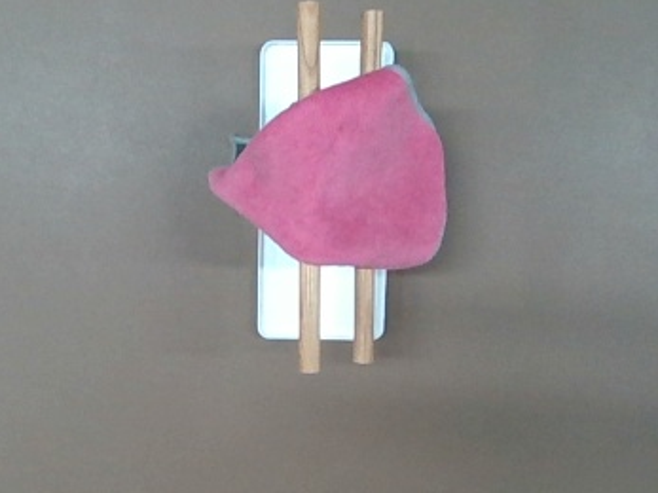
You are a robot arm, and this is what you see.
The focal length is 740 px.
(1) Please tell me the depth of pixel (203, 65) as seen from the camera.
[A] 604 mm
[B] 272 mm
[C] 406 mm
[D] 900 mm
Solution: [A]
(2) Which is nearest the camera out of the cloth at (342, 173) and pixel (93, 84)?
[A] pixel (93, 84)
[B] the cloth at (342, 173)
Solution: [B]
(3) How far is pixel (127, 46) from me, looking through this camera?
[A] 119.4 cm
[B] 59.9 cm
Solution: [B]
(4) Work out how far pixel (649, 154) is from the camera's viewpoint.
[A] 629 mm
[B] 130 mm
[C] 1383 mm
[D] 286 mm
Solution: [A]
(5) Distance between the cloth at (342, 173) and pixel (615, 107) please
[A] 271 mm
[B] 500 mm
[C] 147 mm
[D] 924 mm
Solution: [A]
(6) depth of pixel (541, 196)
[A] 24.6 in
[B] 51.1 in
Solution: [A]
